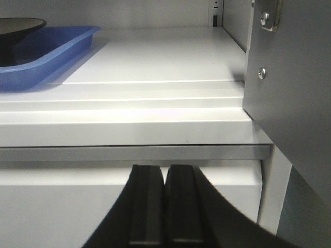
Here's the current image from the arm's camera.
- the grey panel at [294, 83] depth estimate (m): 0.16
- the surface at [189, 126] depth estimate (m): 0.23
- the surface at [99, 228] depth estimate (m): 0.07
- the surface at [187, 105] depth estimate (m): 0.25
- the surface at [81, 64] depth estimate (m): 0.38
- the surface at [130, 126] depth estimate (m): 0.23
